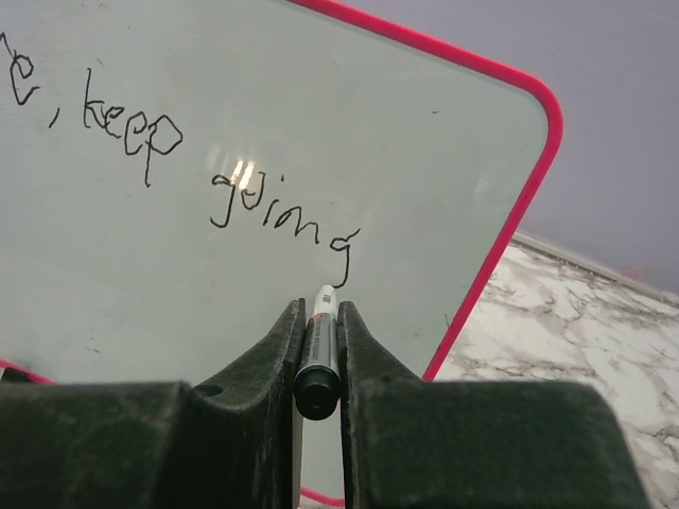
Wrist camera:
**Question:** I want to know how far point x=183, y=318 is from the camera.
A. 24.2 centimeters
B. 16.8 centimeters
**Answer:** A

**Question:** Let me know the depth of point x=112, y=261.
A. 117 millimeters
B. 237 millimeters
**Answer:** B

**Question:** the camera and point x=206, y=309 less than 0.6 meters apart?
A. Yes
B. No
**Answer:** A

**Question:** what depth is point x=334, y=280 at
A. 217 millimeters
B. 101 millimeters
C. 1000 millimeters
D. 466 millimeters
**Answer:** A

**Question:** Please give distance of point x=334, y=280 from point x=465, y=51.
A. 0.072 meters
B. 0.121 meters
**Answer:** B

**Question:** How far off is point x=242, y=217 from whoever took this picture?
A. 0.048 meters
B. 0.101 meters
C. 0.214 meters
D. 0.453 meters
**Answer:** C

